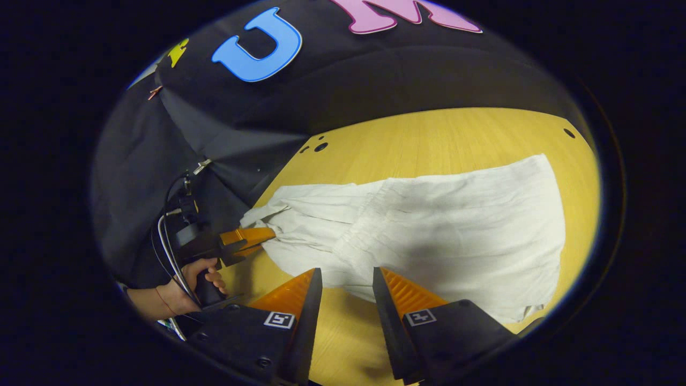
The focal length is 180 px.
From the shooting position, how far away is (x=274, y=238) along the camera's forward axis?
1.195ft

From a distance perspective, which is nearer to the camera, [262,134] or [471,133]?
[471,133]

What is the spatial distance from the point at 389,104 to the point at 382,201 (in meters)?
0.412

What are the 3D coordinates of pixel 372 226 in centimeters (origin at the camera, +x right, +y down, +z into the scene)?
(4.1, 4.8, 24.5)

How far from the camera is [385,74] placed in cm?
35.9

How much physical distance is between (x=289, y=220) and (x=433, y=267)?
32.9 centimetres

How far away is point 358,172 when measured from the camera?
412 millimetres

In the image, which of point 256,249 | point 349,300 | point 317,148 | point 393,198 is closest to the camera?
point 349,300

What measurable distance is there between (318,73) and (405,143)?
14.22 inches

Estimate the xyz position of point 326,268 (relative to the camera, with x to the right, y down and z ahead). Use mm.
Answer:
(-28, 125, 245)

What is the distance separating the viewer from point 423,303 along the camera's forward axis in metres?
0.081

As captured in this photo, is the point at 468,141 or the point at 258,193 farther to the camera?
the point at 258,193

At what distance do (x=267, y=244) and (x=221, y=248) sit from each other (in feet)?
0.370

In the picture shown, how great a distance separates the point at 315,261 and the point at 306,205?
15.6 cm

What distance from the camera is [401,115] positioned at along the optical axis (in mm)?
494

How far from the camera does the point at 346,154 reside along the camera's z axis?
0.493 m

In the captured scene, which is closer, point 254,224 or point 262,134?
point 254,224

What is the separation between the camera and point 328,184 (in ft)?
1.343

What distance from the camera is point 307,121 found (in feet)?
2.012

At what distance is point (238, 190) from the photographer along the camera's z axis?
0.868 m

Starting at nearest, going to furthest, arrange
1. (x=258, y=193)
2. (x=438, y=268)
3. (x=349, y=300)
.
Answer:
(x=438, y=268) < (x=349, y=300) < (x=258, y=193)

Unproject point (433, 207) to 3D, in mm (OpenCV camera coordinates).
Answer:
(123, 15, 215)

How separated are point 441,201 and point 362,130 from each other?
0.433 metres
